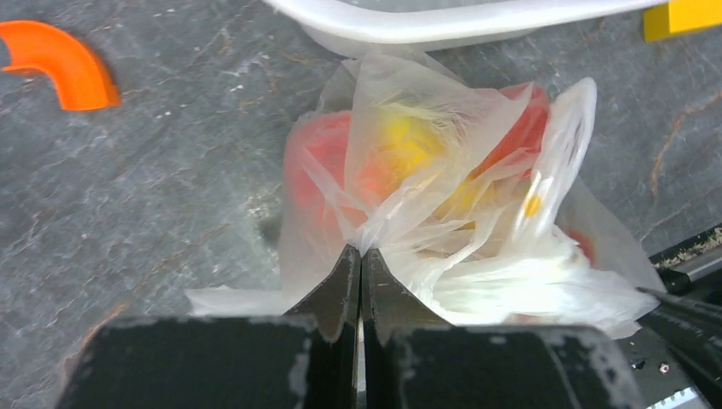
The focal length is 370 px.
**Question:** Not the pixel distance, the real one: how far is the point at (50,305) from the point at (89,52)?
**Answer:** Approximately 20.6 cm

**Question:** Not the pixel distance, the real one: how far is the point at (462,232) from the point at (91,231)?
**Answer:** Approximately 29.6 cm

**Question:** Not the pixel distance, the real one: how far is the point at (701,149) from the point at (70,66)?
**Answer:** Approximately 53.1 cm

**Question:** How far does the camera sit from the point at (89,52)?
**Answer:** Approximately 26.6 cm

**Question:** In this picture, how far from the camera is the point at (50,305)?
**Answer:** Approximately 30.2 cm

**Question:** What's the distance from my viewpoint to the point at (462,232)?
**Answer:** Approximately 17.7 cm

